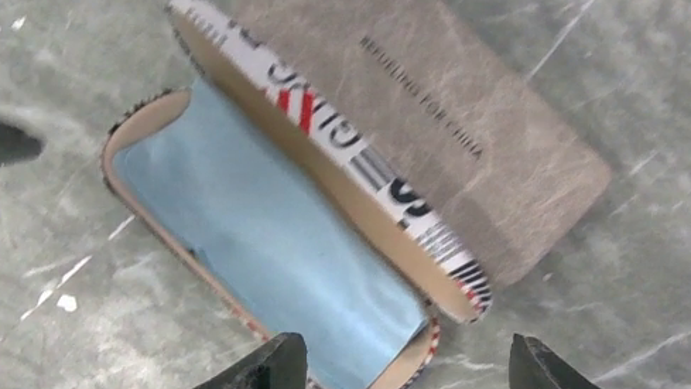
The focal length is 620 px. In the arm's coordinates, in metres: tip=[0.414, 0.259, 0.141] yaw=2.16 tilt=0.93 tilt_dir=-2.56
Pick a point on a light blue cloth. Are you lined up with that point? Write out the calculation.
Light blue cloth: at (209, 176)
Going straight down, the gripper lands at: (416, 333)
Error right in the picture ≈ -0.087 m
Error up in the picture ≈ 0.066 m
Picture right, in the arm's axes = (cos(yaw), sin(yaw)) = (cos(2.16), sin(2.16)) = (-0.556, 0.831)
Picture up, in the arm's axes = (-sin(yaw), cos(yaw)) = (-0.831, -0.556)
Move = error right × picture right + error up × picture up = -0.087 × (-0.556, 0.831) + 0.066 × (-0.831, -0.556) = (-0.006, -0.109) m
Target = tip + move = (0.414, 0.259) + (-0.006, -0.109) = (0.408, 0.150) m
Distance to move = √((-0.006)² + (-0.109)²) = 0.109 m
Lined up (within 0.02 m)? 0.109 ≥ 0.02, so no
